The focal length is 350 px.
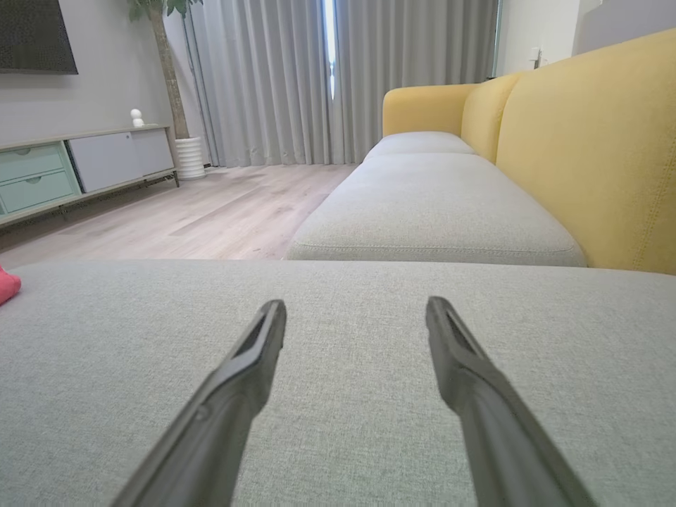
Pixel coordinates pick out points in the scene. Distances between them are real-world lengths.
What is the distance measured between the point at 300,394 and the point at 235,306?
0.145 m

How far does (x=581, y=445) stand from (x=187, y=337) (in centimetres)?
30.4

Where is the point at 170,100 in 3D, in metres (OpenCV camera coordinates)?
(-1.478, -1.352, 3.207)

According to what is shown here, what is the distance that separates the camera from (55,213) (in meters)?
2.375

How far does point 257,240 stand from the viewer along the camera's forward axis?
5.536 ft

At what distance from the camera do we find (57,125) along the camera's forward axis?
2384mm

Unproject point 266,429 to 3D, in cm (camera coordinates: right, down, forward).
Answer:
(-4.6, 11.2, 21.3)

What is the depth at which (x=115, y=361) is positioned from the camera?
0.286 m

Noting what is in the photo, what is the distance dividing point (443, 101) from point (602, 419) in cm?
272.4

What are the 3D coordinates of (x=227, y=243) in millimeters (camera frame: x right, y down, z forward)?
(-521, -46, 1673)

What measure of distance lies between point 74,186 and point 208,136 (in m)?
2.071

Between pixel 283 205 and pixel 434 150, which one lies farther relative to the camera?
pixel 283 205

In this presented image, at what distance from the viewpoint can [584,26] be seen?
4.604ft

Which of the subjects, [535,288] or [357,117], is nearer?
[535,288]

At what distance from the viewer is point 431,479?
0.581 ft

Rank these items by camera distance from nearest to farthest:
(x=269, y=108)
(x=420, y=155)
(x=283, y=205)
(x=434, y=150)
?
(x=420, y=155), (x=434, y=150), (x=283, y=205), (x=269, y=108)

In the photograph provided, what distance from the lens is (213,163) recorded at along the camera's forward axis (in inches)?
161.35

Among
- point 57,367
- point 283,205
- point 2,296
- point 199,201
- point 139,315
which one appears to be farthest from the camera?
point 199,201

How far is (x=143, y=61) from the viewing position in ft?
10.187

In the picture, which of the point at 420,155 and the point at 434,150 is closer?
the point at 420,155

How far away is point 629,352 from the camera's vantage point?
0.840 feet

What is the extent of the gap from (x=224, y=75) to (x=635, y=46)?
385.5 centimetres

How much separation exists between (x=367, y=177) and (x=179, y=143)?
106.78 inches
